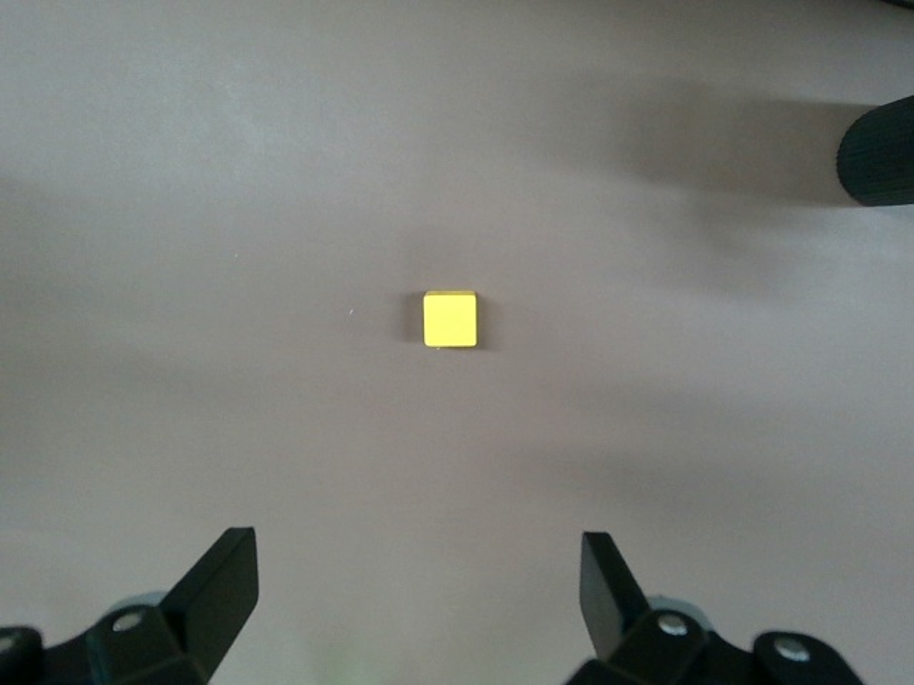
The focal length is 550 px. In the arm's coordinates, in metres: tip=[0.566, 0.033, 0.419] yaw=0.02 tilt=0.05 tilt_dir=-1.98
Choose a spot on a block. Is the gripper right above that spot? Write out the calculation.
Block: at (452, 317)
Spot straight below the gripper: (454, 343)
Gap right in the picture ≈ -0.001 m
Gap up in the picture ≈ 0.025 m
Picture right, in the arm's axes = (cos(yaw), sin(yaw)) = (cos(0.02), sin(0.02)) = (1.000, 0.020)
Picture up, in the arm's axes = (-sin(yaw), cos(yaw)) = (-0.020, 1.000)
Move = gap right × picture right + gap up × picture up = -0.001 × (1.000, 0.020) + 0.025 × (-0.020, 1.000) = (-0.002, 0.025) m
New position = tip + move = (0.566, 0.033) + (-0.002, 0.025) = (0.564, 0.058) m
Length of the move = √((-0.002)² + 0.025²) = 0.025 m
Lined up (within 0.02 m)? 0.025 ≥ 0.02, so no
